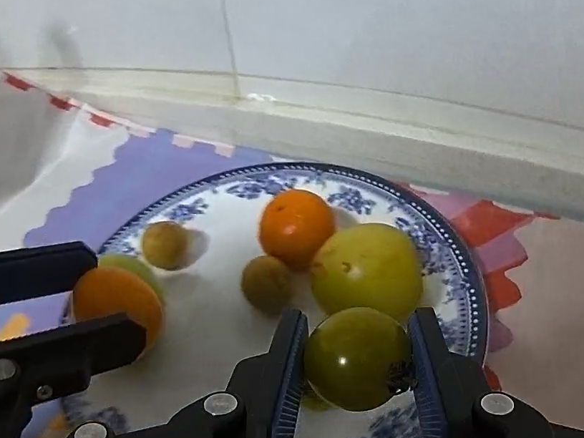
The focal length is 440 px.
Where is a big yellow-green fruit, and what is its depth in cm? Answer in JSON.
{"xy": [367, 272], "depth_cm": 17.5}
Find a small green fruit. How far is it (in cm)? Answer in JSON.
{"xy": [358, 358], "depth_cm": 11.3}
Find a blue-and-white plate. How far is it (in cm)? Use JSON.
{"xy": [459, 275], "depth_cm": 20.8}
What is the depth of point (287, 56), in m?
0.27
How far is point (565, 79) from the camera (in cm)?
20.8
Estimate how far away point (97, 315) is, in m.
0.16
